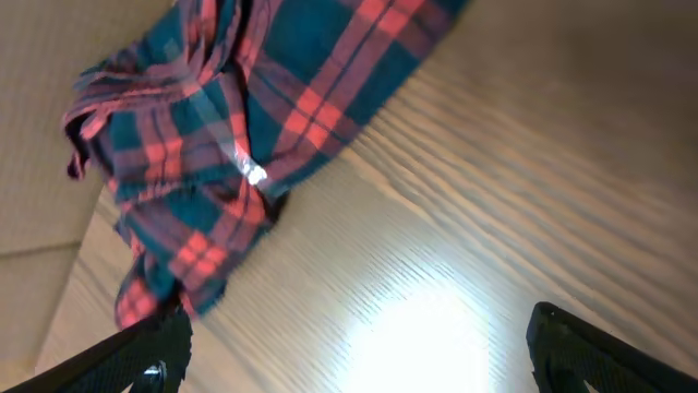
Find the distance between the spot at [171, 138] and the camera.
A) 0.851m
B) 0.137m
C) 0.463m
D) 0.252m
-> D)
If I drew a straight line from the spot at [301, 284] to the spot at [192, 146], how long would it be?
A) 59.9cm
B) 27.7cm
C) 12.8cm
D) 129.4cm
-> C)
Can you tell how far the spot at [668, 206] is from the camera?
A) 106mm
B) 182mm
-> B)
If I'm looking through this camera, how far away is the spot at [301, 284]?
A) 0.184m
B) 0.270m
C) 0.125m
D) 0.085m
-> B)
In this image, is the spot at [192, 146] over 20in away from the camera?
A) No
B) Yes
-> A)
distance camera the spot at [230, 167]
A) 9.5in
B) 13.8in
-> A)
